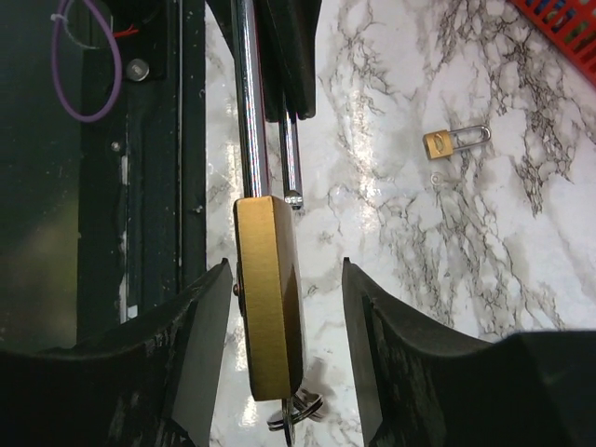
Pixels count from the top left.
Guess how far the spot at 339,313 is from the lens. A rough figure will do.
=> roughly 412 millimeters
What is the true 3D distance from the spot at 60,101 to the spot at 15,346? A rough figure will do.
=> roughly 312 millimeters
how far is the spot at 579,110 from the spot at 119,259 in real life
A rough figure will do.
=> roughly 566 millimeters
